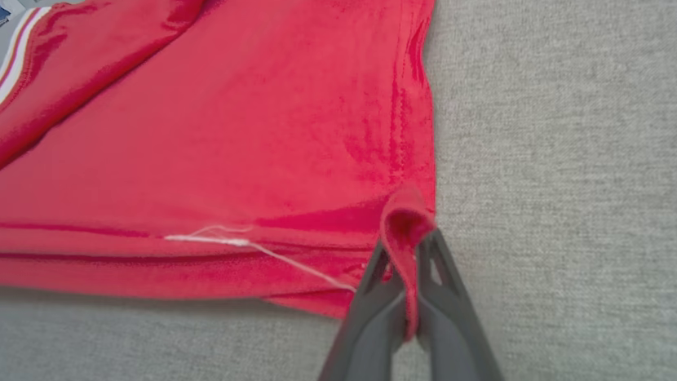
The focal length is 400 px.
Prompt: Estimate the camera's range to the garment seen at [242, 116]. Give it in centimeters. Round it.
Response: 19

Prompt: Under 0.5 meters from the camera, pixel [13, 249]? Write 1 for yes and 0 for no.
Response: 1

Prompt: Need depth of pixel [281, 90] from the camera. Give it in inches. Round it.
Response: 8

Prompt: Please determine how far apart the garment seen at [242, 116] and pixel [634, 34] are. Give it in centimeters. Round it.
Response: 16

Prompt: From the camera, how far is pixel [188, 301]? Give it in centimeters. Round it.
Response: 17

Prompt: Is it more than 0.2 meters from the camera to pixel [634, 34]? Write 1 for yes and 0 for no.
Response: 0

